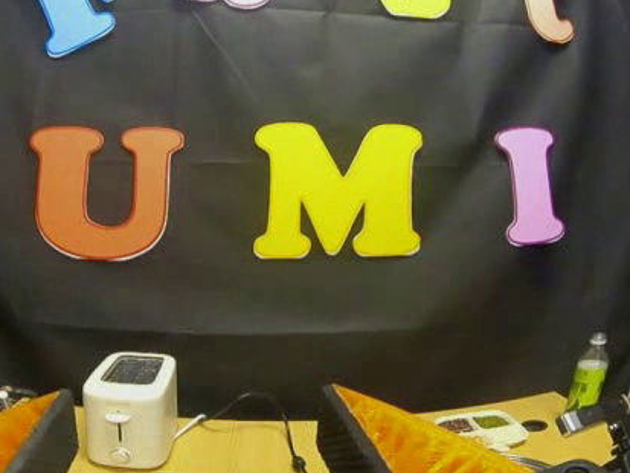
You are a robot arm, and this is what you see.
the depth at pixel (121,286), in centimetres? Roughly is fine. 89 cm
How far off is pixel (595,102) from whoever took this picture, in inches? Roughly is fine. 43 in
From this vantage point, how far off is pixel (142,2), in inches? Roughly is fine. 35 in
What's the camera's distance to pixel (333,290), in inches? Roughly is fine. 38 in
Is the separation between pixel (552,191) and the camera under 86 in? yes
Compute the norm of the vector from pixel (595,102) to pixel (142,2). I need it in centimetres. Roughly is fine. 115 cm
